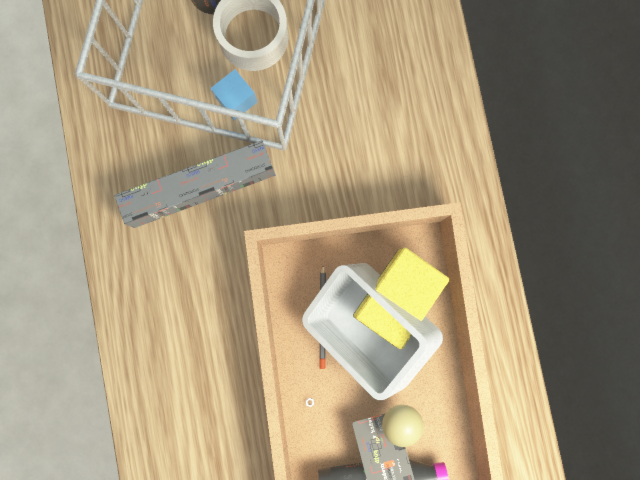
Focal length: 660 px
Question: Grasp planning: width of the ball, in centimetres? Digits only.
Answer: 4.6

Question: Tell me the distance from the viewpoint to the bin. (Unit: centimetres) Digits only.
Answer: 81.9

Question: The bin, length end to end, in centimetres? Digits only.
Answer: 14.7

